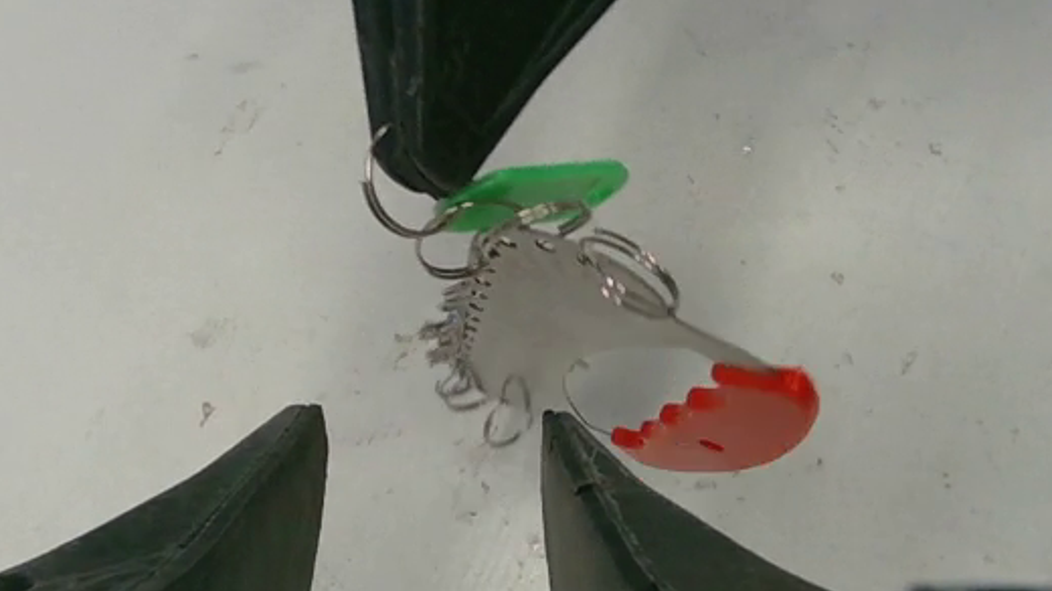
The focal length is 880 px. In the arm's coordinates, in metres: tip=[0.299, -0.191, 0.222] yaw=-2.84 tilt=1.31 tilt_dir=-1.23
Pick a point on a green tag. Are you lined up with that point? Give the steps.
Green tag: pixel (557, 179)
Where the gripper would land if lowered straight down: (542, 589)
Error right in the picture ≈ 0.023 m
Error up in the picture ≈ 0.051 m
Picture right, in the arm's axes = (cos(yaw), sin(yaw)) = (cos(-2.84), sin(-2.84)) = (-0.955, -0.297)
Picture up, in the arm's axes = (-sin(yaw), cos(yaw)) = (0.297, -0.955)
Move = error right × picture right + error up × picture up = 0.023 × (-0.955, -0.297) + 0.051 × (0.297, -0.955) = (-0.007, -0.056) m
Target = tip + move = (0.299, -0.191) + (-0.007, -0.056) = (0.292, -0.247) m
Distance to move = √((-0.007)² + (-0.056)²) = 0.056 m
Lined up (within 0.02 m)? 0.056 ≥ 0.02, so no
